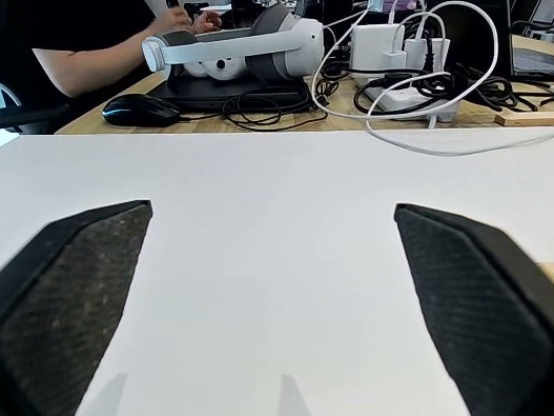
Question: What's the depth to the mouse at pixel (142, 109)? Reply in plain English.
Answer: Approximately 462 mm.

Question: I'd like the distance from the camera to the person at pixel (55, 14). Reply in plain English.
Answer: Close to 728 mm.

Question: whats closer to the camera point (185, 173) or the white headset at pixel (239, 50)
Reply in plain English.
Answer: point (185, 173)

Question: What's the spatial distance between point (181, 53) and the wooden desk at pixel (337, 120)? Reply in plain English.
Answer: Close to 288 mm.

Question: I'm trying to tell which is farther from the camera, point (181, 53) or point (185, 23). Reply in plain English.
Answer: Point (185, 23) sits farther back.

